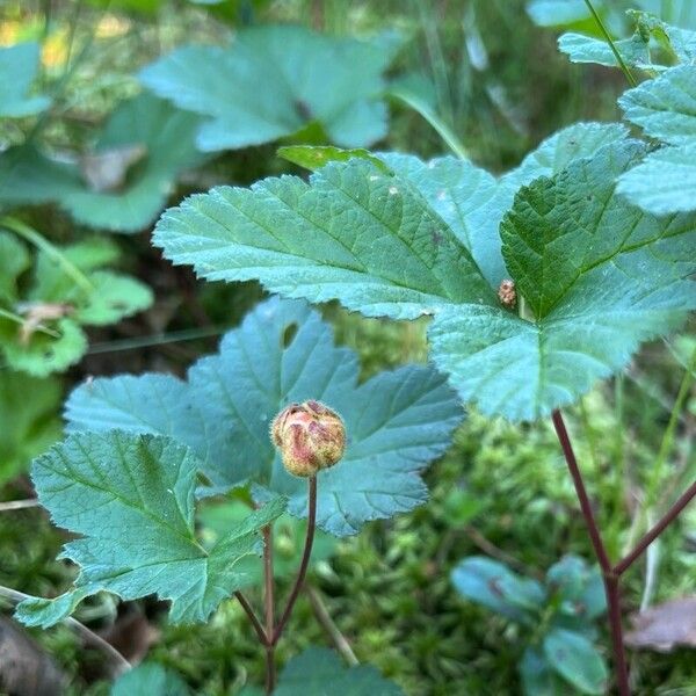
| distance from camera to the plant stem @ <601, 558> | 8 inches. |
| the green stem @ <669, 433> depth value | 9 inches. |
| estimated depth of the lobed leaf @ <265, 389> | 8 inches. |
